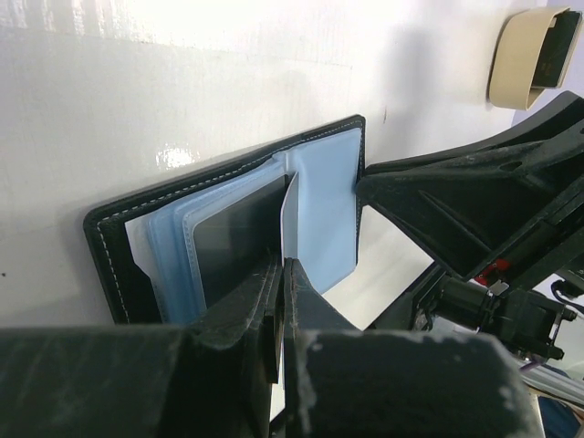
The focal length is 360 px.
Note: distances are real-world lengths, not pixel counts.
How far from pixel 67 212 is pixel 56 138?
20 millimetres

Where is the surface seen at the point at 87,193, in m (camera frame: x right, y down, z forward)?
(-0.059, -0.008, 0.100)

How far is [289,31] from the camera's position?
14.1cm

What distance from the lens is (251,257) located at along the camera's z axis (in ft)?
0.481

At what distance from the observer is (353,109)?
0.642 feet

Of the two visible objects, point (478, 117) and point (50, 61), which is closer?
point (50, 61)

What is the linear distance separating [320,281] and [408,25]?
16.6 cm

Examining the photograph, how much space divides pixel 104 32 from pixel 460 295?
496 mm

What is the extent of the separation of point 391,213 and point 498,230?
0.057 m

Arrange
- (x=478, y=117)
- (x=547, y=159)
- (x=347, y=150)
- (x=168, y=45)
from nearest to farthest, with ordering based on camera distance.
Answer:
(x=168, y=45), (x=547, y=159), (x=347, y=150), (x=478, y=117)

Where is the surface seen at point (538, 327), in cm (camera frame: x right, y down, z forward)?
(28.5, 12.2, 40.8)

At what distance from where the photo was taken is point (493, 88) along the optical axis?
1.345ft

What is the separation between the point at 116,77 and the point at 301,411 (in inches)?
3.94

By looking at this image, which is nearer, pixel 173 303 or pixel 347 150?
pixel 173 303

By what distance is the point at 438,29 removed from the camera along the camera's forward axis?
0.254 m

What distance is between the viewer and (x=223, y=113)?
0.128m

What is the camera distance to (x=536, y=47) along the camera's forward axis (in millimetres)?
365

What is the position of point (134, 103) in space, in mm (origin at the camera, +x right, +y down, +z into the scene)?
(-46, -35, 102)

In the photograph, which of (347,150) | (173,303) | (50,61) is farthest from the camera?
(347,150)

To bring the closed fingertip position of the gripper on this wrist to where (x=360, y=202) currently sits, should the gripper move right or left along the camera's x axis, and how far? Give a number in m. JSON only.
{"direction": "right", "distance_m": 0.045}

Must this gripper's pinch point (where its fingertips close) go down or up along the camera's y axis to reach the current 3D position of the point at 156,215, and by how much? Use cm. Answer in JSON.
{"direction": "up", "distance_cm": 1.8}

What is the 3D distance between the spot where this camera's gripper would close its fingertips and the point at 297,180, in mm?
37

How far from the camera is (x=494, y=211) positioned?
0.177 m

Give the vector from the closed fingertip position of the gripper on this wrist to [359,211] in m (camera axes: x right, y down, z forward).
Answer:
(0.045, -0.023, 0.072)

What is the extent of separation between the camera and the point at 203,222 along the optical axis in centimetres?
12.4

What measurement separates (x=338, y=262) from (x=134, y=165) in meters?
0.136
